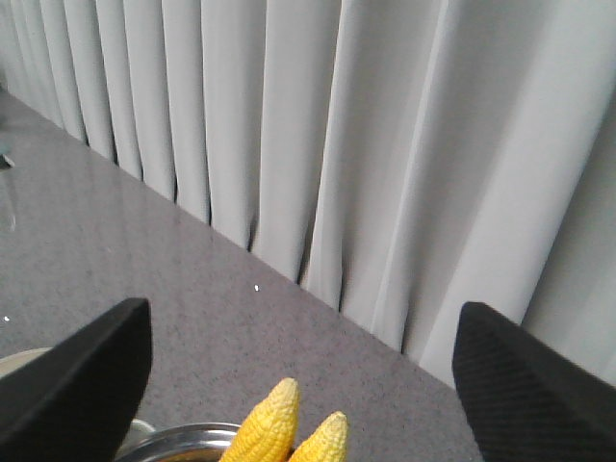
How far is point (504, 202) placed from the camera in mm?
503

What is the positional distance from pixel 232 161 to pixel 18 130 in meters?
0.846

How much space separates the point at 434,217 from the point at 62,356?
53.2 cm

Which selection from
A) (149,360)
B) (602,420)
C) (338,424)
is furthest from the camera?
(338,424)

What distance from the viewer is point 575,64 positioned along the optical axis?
41.2 centimetres

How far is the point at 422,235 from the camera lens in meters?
0.596

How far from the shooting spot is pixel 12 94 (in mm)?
1551

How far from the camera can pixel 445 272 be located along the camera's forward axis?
0.607 metres

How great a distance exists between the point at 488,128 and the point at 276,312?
419mm

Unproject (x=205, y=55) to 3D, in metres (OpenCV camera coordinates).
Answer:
(-0.161, -0.255, 0.746)

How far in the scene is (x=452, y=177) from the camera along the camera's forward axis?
543 mm

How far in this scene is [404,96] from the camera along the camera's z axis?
0.567m

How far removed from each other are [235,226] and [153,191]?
0.276m

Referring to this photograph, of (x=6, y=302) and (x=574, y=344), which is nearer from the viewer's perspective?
(x=574, y=344)

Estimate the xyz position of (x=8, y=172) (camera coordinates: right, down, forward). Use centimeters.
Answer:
(-68.9, -10.4, 109.9)

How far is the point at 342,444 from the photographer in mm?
350

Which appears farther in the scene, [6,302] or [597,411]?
[6,302]

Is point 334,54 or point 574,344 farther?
point 334,54

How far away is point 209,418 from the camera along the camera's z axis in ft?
1.899

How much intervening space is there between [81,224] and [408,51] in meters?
0.700

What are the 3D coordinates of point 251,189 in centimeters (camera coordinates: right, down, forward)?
(-9.9, -5.0, 82.8)

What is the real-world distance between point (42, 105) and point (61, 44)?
0.322 metres

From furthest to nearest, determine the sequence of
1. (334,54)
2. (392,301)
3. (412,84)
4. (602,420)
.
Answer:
(392,301) → (334,54) → (412,84) → (602,420)
